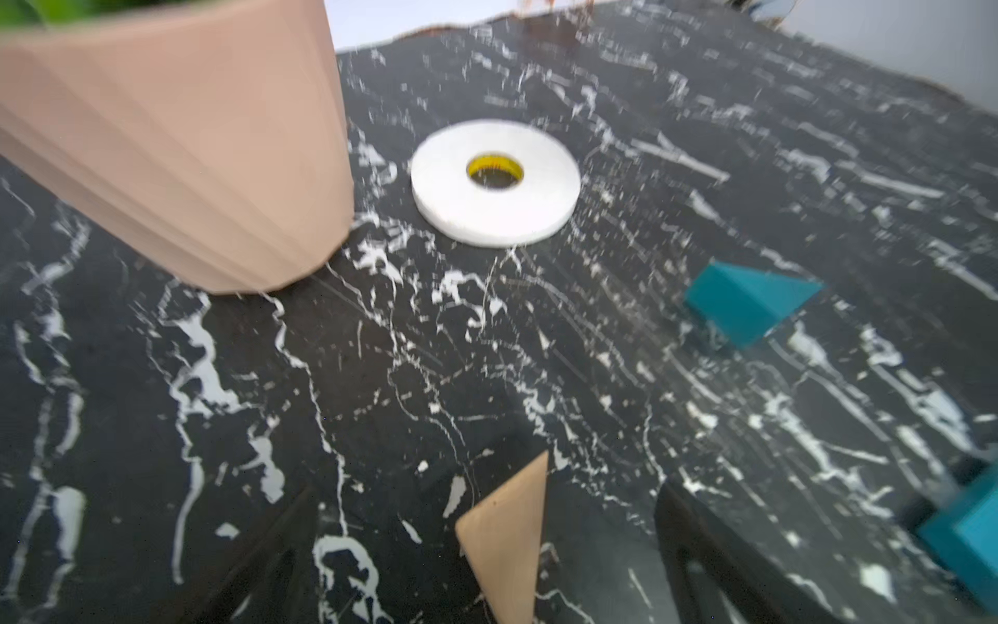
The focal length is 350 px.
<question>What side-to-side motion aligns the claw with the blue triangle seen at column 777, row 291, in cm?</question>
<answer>Right 14.2 centimeters.</answer>
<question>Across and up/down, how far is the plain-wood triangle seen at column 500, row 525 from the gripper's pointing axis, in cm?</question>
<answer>Right 0.4 centimeters and down 2.4 centimeters.</answer>
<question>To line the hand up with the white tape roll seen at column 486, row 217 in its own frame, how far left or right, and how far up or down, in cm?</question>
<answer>Left 0.1 centimeters and up 3.3 centimeters.</answer>
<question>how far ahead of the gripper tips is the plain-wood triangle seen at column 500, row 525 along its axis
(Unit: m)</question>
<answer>~0.009 meters.</answer>
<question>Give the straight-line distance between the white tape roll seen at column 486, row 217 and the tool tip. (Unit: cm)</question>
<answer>~16.1 centimeters.</answer>
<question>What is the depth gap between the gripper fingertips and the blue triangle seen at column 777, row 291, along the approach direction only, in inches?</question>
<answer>~3.7 inches.</answer>
